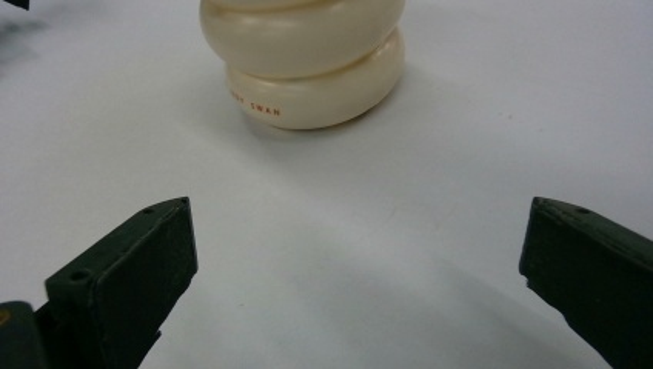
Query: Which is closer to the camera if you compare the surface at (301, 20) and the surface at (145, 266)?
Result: surface at (145, 266)
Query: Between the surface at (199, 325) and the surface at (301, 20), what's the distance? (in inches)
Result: 4.9
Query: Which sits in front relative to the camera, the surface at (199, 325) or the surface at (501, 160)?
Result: surface at (199, 325)
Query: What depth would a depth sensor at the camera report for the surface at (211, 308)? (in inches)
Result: 5.1
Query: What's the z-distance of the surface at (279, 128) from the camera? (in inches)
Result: 7.4
